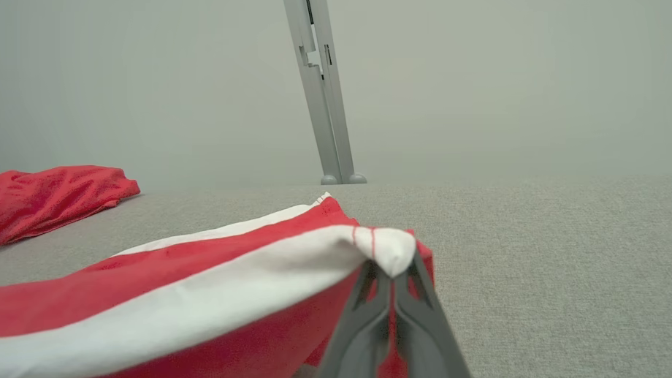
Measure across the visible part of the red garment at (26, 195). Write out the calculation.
Physical size ≈ 8.7 cm
Edges: (23, 171), (31, 236)
Size in the image = √((31 - 23)² + (236 - 171)²) = 65 px
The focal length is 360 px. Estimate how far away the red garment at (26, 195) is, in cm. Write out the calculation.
Depth = focal length × physical size / size in the image = 360 × 8.7 / 65 = 48.2 cm
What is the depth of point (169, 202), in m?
0.502
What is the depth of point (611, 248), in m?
0.308
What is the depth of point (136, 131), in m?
0.834
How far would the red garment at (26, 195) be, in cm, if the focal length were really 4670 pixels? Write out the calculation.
Depth = focal length × physical size / size in the image = 4670 × 8.7 / 65 = 625.1 cm
